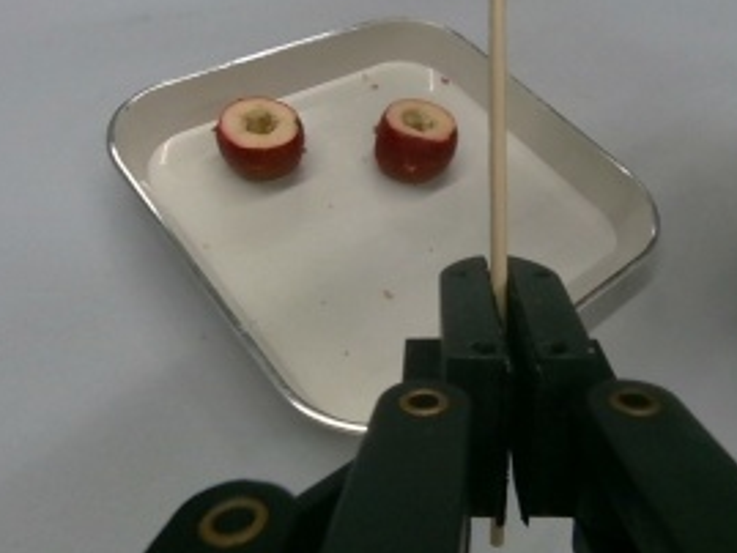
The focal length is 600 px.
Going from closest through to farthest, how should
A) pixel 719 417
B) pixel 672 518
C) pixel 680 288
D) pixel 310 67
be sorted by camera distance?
pixel 672 518, pixel 719 417, pixel 680 288, pixel 310 67

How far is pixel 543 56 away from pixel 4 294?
24.6 centimetres

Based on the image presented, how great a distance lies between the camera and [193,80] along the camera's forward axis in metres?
0.219

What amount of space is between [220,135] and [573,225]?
0.427 ft

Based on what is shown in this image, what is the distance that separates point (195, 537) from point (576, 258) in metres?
0.180

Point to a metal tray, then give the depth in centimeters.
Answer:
[269, 280], 19.1 centimeters

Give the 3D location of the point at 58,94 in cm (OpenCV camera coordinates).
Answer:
(-11.5, -6.8, 23.5)

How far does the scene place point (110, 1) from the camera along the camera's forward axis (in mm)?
273

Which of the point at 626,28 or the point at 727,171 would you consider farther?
the point at 626,28

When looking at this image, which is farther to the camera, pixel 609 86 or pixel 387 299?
pixel 609 86

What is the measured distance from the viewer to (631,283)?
20.7cm

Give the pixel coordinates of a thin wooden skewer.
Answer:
[497, 110]

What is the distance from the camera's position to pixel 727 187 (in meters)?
0.244

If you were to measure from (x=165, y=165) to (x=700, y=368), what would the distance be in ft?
0.643

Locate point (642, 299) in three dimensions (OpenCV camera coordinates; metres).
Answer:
(0.098, 0.008, 0.203)

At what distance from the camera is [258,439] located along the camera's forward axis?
0.164 metres

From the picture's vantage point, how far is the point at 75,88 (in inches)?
9.35

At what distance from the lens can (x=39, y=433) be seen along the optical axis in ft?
0.526

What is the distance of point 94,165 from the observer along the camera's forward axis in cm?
21.6
